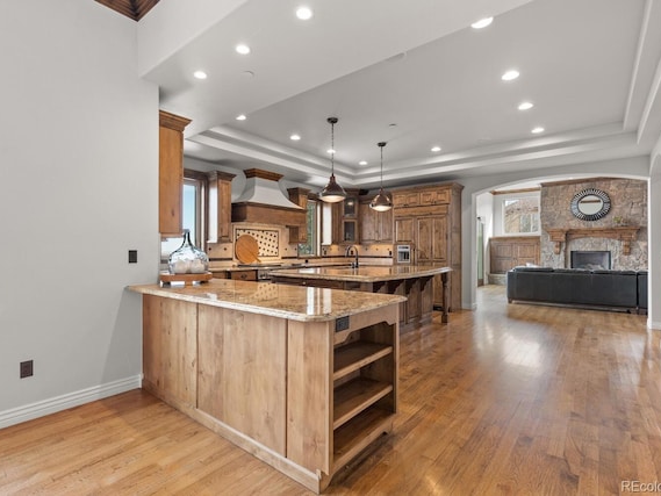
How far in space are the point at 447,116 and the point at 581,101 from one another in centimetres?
143

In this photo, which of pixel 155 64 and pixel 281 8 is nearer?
pixel 281 8

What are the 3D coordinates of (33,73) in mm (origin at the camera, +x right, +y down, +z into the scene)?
(-2023, -1185, 2411)

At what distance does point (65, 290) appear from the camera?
2560 millimetres

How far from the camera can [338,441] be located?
74.1 inches

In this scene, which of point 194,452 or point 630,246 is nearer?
point 194,452

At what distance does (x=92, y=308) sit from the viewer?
2.70 meters

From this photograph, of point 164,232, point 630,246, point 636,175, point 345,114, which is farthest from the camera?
point 630,246

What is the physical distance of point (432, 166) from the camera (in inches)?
261

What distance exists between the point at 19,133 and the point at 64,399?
1858 millimetres

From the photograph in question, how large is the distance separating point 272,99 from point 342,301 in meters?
2.20

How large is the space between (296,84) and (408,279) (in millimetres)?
3099

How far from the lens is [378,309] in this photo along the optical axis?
2.10 m

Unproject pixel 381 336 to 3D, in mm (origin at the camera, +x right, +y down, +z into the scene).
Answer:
(327, 566, 2315)

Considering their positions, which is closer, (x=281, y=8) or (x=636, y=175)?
(x=281, y=8)

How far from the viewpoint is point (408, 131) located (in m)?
5.23

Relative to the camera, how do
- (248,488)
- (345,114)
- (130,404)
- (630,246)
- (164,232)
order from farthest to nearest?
(630,246)
(345,114)
(164,232)
(130,404)
(248,488)

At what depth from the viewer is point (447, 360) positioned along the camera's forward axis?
3.76 meters

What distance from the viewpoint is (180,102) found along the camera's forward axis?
3.41 metres

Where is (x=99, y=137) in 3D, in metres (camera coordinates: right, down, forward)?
(-1.77, -0.85, 2.72)

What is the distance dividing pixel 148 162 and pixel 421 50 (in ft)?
8.17

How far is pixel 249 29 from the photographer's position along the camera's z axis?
2278 mm

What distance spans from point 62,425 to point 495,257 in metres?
12.2
